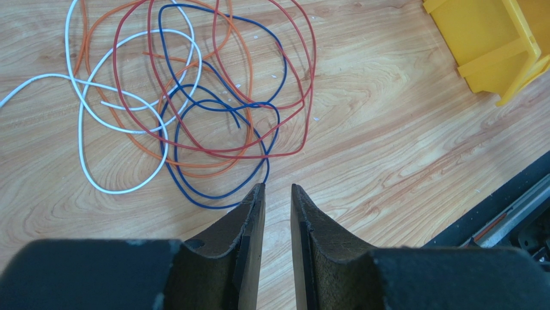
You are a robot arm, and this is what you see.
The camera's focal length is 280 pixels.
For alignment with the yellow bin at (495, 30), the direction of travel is right.
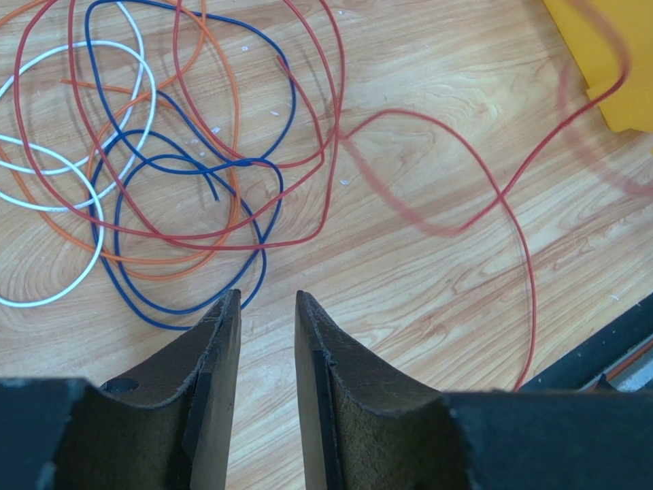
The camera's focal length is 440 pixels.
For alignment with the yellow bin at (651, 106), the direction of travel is right.
